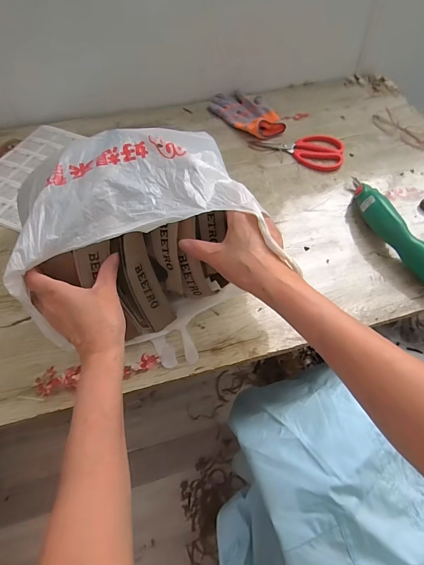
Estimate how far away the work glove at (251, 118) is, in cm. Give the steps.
Opposite edges: (212, 97), (285, 130)
Actual size across the view ≈ 17.2 cm
Apparent size = sqrt((285 - 212)^2 + (130 - 97)^2) = 80 px
Focal length ≈ 320 px
Distance = focal length * actual size / apparent size = 320 * 17.2 / 80 = 68.8 cm
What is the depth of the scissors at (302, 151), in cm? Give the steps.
Opposite edges: (249, 142), (343, 153)
Actual size across the view ≈ 19.1 cm
Apparent size = sqrt((343 - 249)^2 + (153 - 142)^2) = 95 px
Distance = focal length * actual size / apparent size = 320 * 19.1 / 95 = 64.3 cm
